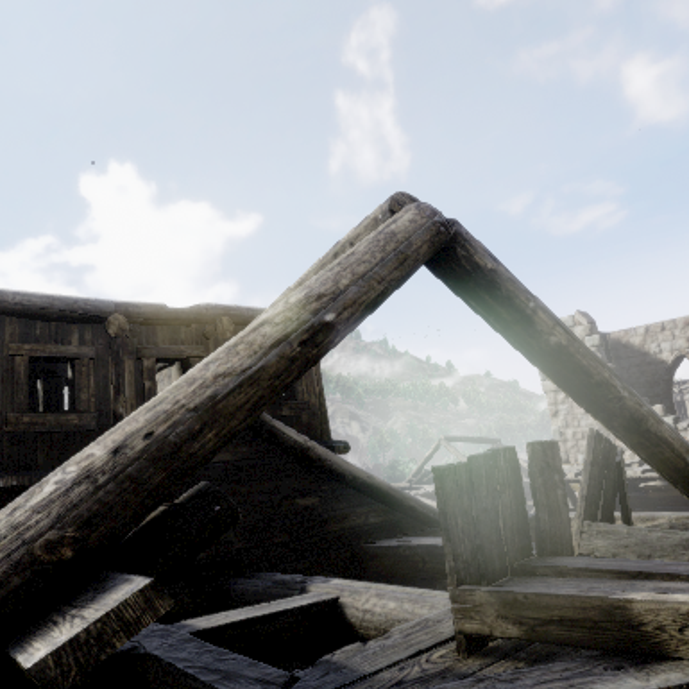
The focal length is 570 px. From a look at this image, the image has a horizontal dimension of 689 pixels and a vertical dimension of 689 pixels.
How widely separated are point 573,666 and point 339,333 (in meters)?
1.98

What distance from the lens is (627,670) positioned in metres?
2.21

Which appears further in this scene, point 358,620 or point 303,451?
point 303,451

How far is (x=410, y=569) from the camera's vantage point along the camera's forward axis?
7.51m

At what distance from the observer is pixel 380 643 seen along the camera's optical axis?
10.4ft

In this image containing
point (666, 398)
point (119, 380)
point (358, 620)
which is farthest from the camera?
point (666, 398)

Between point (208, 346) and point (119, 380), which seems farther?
point (208, 346)

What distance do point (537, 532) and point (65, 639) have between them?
2.56 meters

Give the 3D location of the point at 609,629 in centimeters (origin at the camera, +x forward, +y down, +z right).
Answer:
(239, 114, 106)

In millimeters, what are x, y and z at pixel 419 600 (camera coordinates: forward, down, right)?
(4665, 2032, 588)

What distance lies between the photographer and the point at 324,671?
2.88 m

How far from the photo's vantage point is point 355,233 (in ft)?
16.4

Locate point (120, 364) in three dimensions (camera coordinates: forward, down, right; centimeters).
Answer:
(999, 33, -398)

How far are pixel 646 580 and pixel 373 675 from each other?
135 cm

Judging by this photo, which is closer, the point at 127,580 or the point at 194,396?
the point at 127,580

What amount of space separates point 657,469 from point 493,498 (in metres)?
3.59

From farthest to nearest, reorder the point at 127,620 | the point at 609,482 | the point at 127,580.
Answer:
the point at 609,482 > the point at 127,580 > the point at 127,620

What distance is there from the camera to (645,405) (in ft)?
18.3

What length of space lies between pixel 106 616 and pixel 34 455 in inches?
316

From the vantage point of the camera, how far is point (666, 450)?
225 inches

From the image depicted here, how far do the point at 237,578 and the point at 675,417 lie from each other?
50.1 ft

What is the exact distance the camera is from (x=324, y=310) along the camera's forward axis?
134 inches

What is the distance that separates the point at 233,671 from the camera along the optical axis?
3.35 metres
